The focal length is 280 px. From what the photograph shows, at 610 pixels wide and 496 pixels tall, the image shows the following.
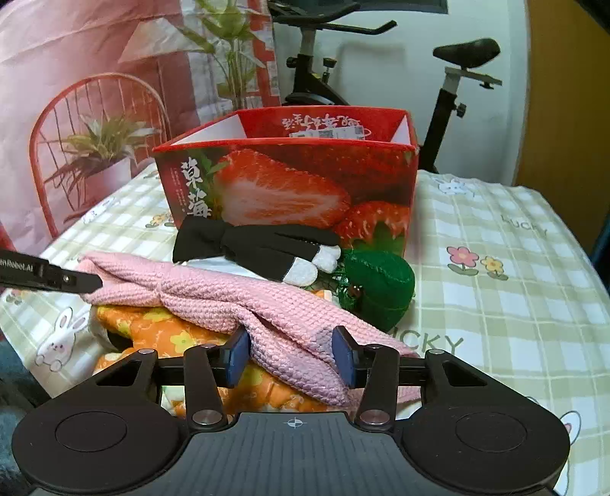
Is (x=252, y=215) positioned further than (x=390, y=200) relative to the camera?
Yes

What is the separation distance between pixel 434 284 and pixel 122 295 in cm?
28.4

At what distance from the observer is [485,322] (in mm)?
214

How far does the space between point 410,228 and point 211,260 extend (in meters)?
0.25

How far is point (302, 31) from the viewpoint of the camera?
0.85m

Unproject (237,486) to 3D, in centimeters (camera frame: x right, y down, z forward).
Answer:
(-0.9, 3.8, 3.8)

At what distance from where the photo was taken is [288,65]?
0.99 metres

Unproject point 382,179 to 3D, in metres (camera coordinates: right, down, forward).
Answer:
(0.083, -0.079, 0.241)

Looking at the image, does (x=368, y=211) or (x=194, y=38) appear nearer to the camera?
(x=368, y=211)

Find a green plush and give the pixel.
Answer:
(381, 286)

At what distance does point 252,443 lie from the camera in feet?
0.16

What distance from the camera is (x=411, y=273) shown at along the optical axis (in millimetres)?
207

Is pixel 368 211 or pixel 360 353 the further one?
pixel 368 211

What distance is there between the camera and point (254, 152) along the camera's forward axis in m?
0.27

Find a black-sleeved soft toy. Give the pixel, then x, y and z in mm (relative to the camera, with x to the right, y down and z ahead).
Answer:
(259, 244), at (-31, -22, 276)

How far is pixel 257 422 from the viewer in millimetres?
56

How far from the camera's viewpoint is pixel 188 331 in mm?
161

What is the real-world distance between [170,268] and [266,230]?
127mm

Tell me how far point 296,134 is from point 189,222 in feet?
0.84
